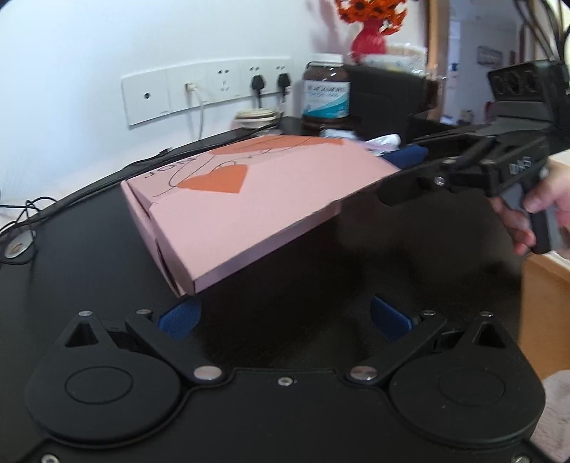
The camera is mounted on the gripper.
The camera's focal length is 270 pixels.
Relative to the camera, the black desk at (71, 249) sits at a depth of 21.9 cm.
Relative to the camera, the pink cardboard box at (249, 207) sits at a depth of 14.5 cm.
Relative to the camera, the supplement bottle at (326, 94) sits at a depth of 47.1 cm.
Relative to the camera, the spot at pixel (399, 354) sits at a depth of 6.6 cm.
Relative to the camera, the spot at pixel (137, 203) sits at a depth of 17.2 cm.
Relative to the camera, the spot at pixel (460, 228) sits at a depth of 24.5 cm.
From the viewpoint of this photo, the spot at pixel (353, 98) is 52.9 cm away.
